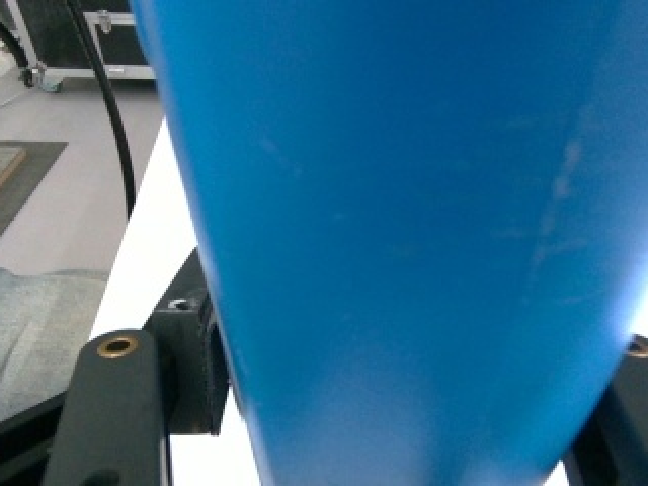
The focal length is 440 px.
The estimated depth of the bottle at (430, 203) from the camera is 4.1 cm.
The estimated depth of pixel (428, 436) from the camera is 6.3 cm.
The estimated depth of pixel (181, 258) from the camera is 27.2 cm.
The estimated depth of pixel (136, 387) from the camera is 6.4 cm.
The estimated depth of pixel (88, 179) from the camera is 142.6 cm.
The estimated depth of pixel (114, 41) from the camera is 162.4 cm.
